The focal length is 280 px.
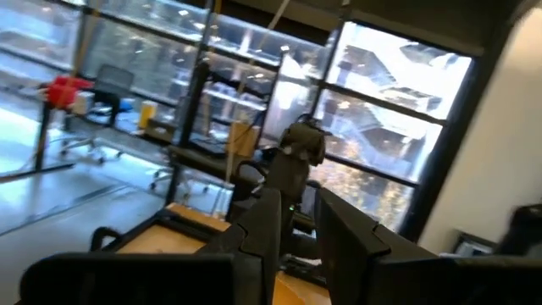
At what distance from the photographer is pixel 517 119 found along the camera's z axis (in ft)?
9.171

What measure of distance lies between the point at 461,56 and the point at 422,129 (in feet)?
2.828

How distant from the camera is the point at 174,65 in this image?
11.535 feet

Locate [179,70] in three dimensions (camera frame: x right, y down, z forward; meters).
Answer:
(-1.202, -1.089, 3.512)

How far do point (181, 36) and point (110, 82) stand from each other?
1.097m

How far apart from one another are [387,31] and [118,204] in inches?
131.29

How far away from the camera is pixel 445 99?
3.064m

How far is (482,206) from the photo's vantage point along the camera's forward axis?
2980 mm

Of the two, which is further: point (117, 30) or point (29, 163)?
point (117, 30)

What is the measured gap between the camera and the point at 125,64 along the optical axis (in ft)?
11.878

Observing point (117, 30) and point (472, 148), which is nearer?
point (472, 148)

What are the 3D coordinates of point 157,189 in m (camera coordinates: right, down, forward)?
(-1.372, 0.399, 3.221)

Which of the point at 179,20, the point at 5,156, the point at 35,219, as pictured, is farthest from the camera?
the point at 179,20

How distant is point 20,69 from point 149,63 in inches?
68.40

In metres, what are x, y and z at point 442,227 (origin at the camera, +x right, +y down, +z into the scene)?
(1.928, 0.821, 3.101)

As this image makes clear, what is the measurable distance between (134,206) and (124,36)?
2308 millimetres

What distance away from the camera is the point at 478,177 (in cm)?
295.1

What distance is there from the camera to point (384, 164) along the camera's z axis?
10.917ft

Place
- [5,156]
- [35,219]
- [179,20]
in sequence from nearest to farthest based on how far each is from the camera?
[35,219], [5,156], [179,20]

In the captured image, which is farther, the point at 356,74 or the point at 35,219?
the point at 356,74

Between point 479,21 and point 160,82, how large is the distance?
371.7 centimetres

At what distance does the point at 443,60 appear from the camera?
2.993 metres

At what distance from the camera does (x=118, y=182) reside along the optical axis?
3079 millimetres
